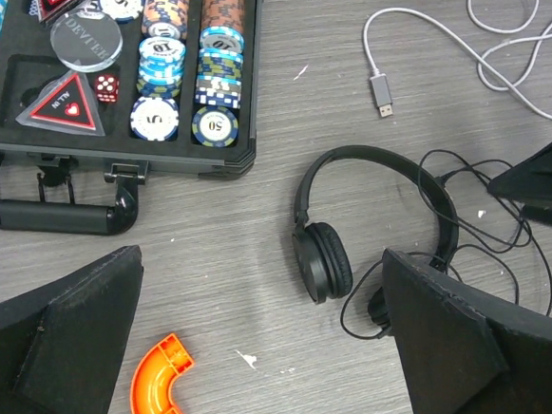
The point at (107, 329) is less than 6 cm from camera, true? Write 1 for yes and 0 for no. 0
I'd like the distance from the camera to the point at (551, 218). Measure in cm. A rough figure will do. 34 cm or so.
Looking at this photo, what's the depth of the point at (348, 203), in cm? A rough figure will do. It's 41 cm away.
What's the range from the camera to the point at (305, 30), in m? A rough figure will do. The point at (305, 30) sits about 0.45 m away.
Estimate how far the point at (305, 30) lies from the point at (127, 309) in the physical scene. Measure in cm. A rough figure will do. approx 40 cm
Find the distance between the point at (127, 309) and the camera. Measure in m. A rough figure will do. Approximately 0.13 m.
